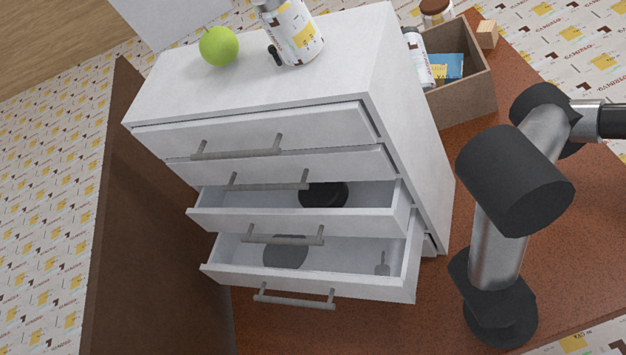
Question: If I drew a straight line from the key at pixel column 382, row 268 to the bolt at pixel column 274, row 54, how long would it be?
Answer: around 39.4 centimetres

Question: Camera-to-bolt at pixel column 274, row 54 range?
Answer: around 65.8 centimetres

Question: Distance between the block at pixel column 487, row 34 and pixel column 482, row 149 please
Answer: around 69.1 centimetres

